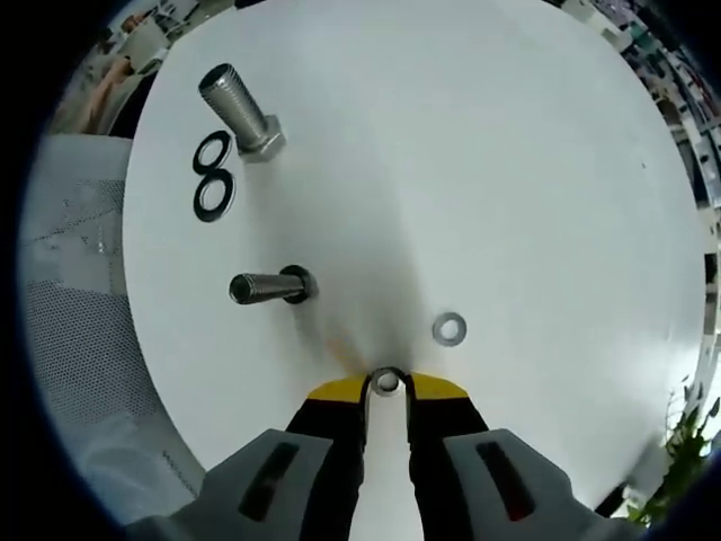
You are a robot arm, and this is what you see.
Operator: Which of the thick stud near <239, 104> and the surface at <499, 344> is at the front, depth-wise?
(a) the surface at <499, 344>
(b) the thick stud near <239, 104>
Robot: b
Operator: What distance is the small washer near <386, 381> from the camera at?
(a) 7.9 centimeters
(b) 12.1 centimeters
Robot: b
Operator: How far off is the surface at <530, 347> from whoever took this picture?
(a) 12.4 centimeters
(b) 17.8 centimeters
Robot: a
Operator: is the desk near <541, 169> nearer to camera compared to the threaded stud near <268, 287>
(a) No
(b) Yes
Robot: a
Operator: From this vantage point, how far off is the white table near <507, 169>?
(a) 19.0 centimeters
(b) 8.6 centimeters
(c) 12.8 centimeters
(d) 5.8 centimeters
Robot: c
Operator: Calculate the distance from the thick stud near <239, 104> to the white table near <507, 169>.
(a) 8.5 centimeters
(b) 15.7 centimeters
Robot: b
